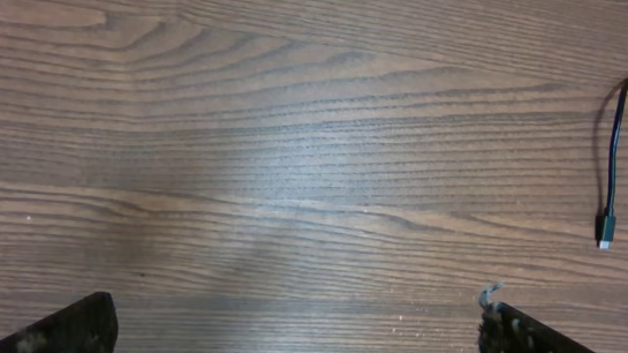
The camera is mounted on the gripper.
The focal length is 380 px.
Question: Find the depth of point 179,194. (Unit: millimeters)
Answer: 261 millimeters

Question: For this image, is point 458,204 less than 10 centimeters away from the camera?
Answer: nope

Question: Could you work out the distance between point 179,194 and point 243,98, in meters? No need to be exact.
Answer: 0.08 meters

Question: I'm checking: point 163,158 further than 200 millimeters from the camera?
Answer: yep

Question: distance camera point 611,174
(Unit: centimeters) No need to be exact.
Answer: 33 centimeters

